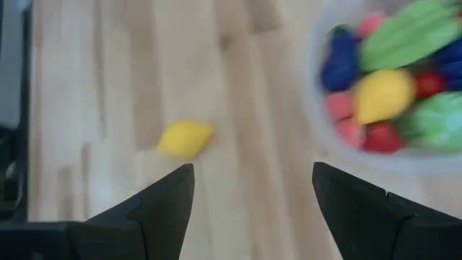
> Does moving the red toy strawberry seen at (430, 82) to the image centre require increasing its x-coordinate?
no
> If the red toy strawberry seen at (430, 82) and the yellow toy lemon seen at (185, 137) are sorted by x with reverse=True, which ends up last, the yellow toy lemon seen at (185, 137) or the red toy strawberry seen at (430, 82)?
the yellow toy lemon
